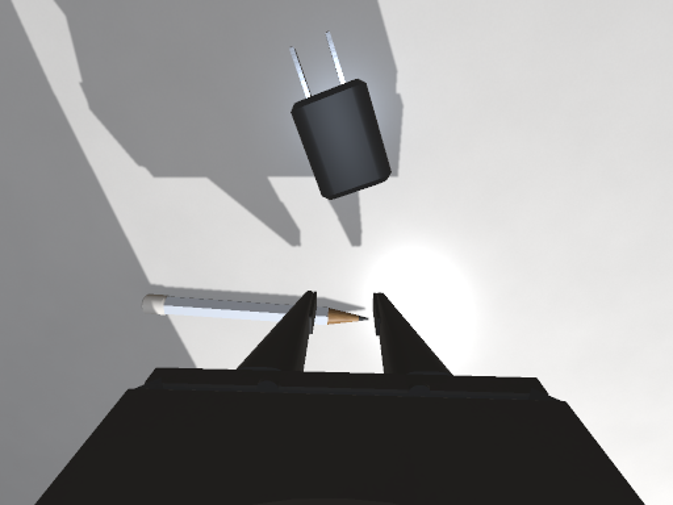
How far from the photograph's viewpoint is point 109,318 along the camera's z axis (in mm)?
171

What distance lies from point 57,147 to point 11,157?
0.021 metres

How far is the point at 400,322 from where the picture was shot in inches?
4.15

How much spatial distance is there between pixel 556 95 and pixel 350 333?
0.445 ft

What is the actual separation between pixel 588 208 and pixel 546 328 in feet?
0.204

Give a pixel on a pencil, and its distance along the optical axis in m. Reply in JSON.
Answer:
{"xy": [237, 309], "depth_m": 0.158}

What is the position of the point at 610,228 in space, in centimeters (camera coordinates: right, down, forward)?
(12.2, -1.1, 14.8)

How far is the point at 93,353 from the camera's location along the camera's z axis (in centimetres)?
18.0

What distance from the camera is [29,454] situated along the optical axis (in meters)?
0.211

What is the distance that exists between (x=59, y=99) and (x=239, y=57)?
0.075 metres

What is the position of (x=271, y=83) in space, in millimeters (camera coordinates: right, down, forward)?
(-25, -65, 129)

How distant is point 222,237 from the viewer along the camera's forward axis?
0.153 meters

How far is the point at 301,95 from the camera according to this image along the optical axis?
0.130 metres

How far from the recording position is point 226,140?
5.39 inches

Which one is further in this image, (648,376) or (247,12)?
(648,376)

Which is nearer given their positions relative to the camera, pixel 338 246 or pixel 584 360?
pixel 338 246

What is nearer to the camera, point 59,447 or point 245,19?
point 245,19

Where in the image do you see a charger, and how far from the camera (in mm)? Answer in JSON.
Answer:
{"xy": [341, 134], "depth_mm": 111}

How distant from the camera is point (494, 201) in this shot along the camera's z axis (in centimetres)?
14.5
